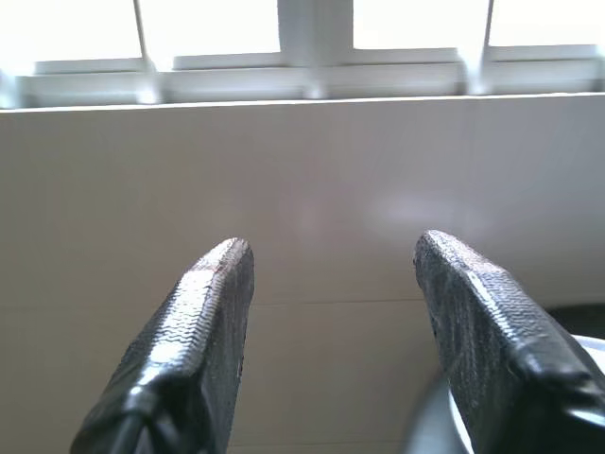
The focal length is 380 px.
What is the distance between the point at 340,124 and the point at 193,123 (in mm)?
141

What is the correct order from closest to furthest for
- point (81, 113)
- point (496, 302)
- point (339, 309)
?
point (496, 302)
point (81, 113)
point (339, 309)

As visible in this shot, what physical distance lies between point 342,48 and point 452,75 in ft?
0.423

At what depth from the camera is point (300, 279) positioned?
431mm

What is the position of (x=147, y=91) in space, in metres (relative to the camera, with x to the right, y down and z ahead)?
(-0.171, -0.145, 0.423)

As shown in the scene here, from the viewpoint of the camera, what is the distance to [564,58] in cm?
44.5

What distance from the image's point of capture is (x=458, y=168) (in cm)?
39.9

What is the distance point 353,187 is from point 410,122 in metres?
0.085

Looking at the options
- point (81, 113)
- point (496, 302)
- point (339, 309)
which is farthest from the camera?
point (339, 309)

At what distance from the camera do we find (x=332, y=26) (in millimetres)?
420

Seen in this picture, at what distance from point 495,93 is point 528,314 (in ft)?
1.511

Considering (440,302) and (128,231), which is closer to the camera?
(440,302)

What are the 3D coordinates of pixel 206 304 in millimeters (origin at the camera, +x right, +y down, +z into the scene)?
(-17, 15, 69)

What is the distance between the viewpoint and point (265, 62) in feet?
1.400

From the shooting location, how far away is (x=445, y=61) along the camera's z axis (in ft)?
1.433

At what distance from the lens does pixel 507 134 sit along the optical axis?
0.390 meters

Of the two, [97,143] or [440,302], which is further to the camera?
[97,143]

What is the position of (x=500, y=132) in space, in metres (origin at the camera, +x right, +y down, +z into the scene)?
(0.202, -0.091, 0.388)

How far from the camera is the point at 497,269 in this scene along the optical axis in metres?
0.077

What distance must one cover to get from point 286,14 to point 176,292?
1.362 feet

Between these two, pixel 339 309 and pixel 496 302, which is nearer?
pixel 496 302

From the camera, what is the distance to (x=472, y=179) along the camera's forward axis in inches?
15.89

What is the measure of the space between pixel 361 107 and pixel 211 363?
0.343m
